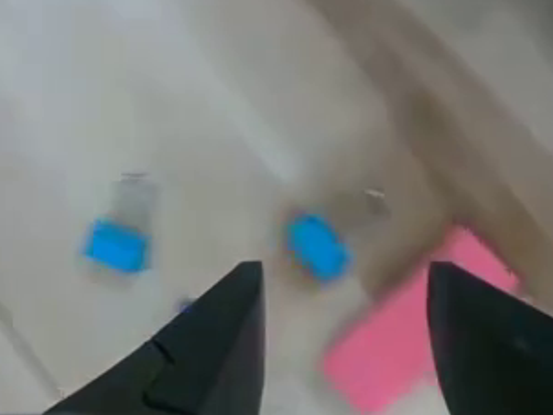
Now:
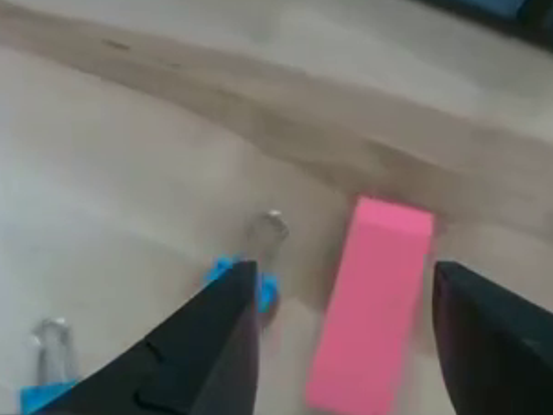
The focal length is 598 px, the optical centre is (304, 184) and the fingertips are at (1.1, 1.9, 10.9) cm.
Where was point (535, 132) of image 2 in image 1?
out of view
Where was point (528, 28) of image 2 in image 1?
out of view
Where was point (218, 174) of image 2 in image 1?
[350, 133]
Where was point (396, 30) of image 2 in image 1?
out of view
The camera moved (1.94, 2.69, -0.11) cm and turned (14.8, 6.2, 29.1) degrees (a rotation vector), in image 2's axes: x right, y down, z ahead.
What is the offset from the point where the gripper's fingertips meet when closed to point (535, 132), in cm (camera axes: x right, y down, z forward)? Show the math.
Same point in image 1: out of view, so can't triangulate
Depth by eye ≈ 14.7 cm
Right of the camera = (x − centre x) × depth ÷ focal length = (535 − 304) × 14.7 ÷ 598 = 5.7 cm
Down from the camera = (y − centre y) × depth ÷ focal length = (132 − 184) × 14.7 ÷ 598 = -1.3 cm
Offset = (right, down, depth) − fingertips = (5.7, -1.3, 14.7) − (1.1, 1.9, 10.9) = (4.6, -3.2, 3.8) cm
Between the fingers? no
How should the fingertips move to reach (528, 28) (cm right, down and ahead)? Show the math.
Same point in image 1: out of view, so can't triangulate
Depth by eye ≈ 14.4 cm
Right of the camera = (x − centre x) × depth ÷ focal length = (528 − 304) × 14.4 ÷ 598 = 5.4 cm
Down from the camera = (y − centre y) × depth ÷ focal length = (28 − 184) × 14.4 ÷ 598 = -3.8 cm
Offset = (right, down, depth) − fingertips = (5.4, -3.8, 14.4) − (1.1, 1.9, 10.9) = (4.3, -5.7, 3.5) cm
Between the fingers? no
